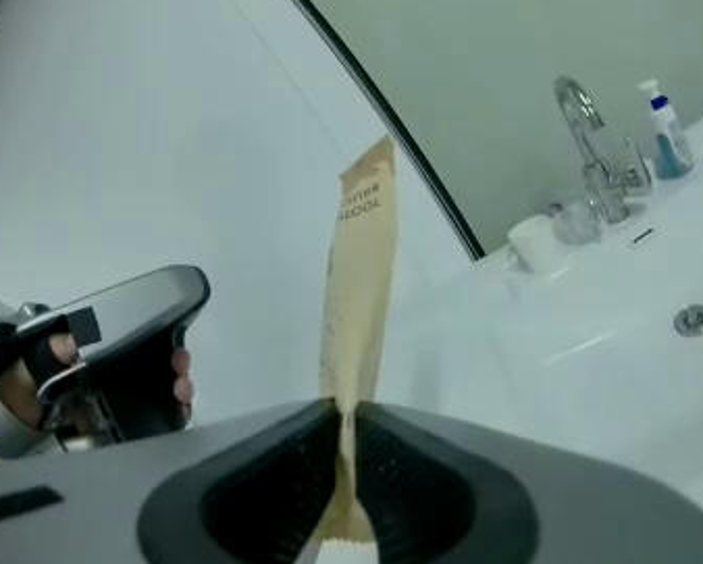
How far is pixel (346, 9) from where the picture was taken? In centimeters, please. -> 55.4 centimeters
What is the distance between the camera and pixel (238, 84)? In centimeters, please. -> 53.7 centimeters
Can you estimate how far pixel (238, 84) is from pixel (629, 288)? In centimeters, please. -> 73.6 centimeters
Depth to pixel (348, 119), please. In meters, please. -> 0.522 meters
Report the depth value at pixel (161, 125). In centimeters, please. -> 60.3 centimeters
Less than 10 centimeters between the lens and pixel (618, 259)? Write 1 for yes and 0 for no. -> 0
